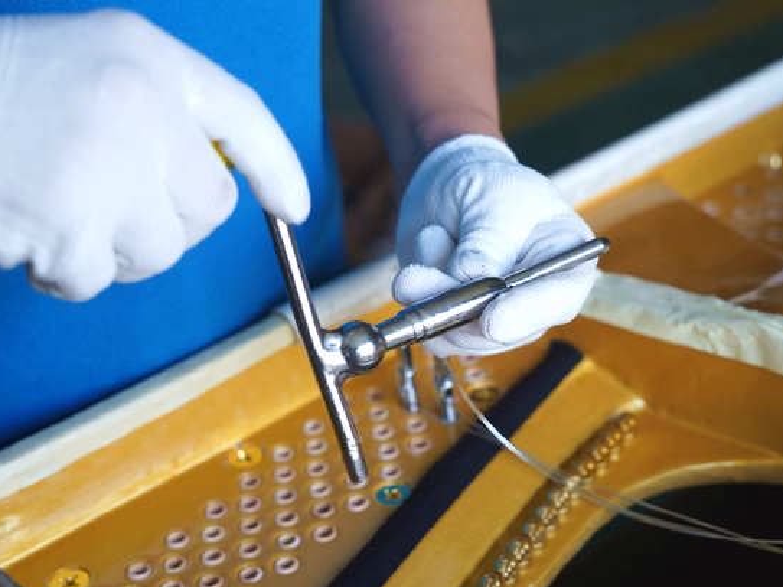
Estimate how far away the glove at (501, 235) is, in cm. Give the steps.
Endpoints: (479, 133), (479, 357)
Real size ≈ 11.1 cm
Size in pixels = 357 - 133 = 224 px
Focal length ≈ 1570 px
Depth = focal length × real size / size in pixels = 1570 × 11.1 / 224 = 77.8 cm
